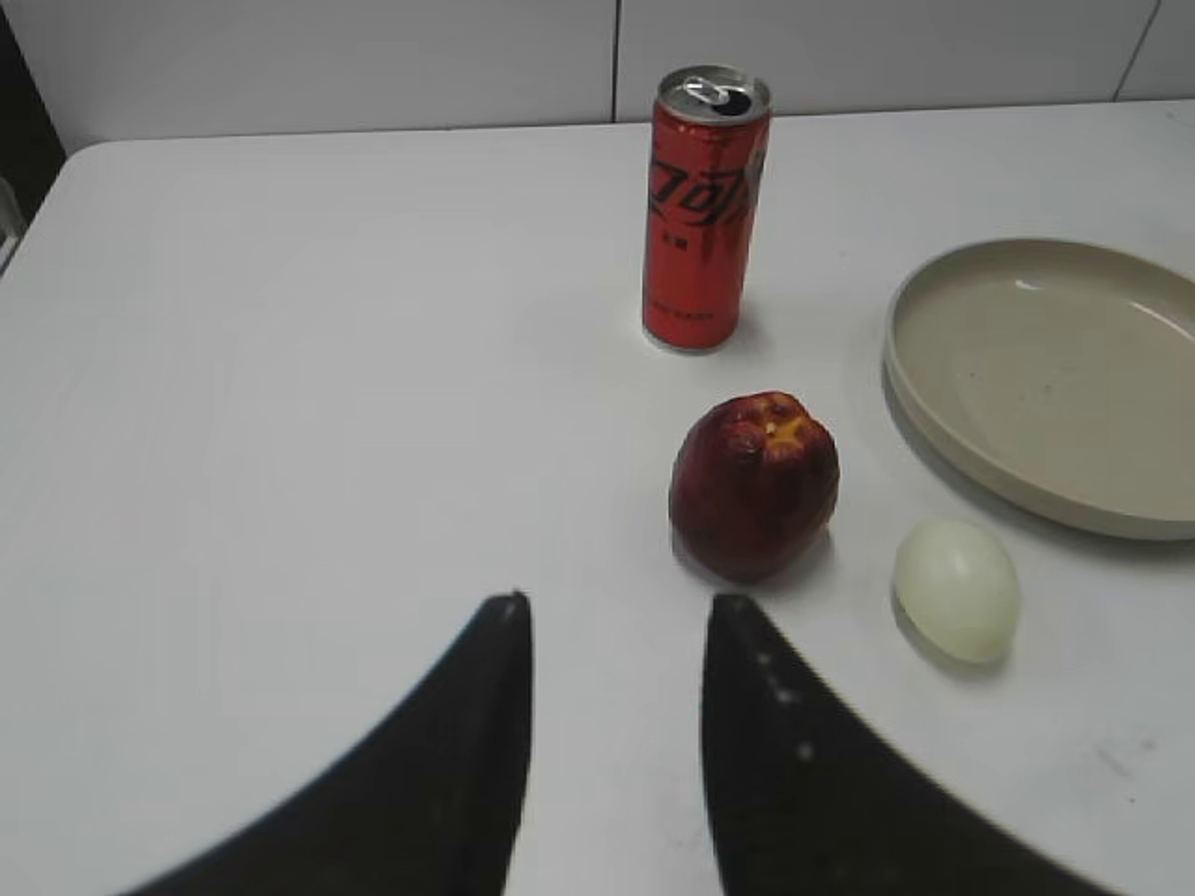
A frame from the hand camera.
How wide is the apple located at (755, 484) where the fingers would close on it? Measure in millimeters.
That'd be about 74 mm.
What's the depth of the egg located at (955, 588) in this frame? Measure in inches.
Looks like 13.2 in.
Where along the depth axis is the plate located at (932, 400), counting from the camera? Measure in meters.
Somewhere near 0.442 m.
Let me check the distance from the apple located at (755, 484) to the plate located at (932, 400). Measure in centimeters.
Looks like 15.2 cm.
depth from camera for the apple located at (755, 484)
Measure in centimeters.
It's about 33.6 cm away.
